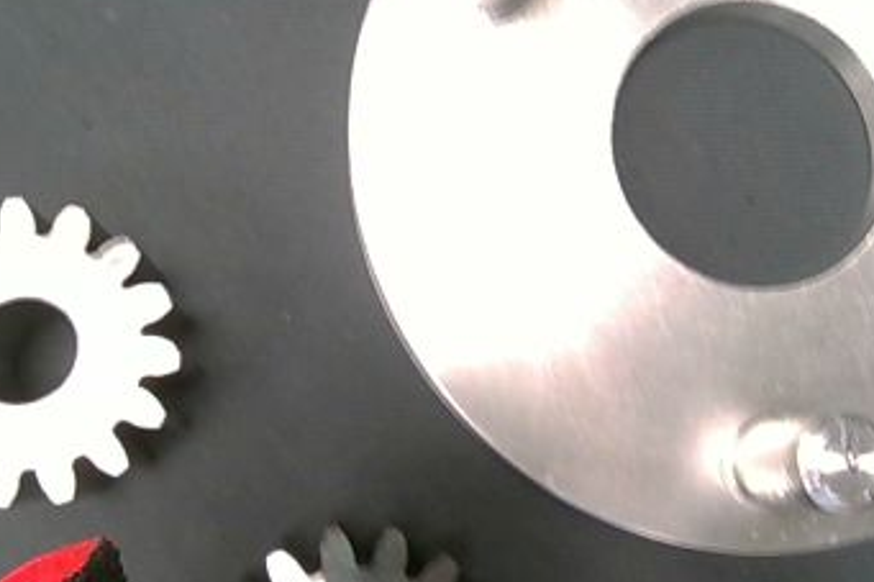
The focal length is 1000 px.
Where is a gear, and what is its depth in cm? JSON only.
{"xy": [19, 265], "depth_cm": 13.5}
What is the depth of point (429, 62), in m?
0.16
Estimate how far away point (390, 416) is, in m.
0.16
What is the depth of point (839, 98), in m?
0.18
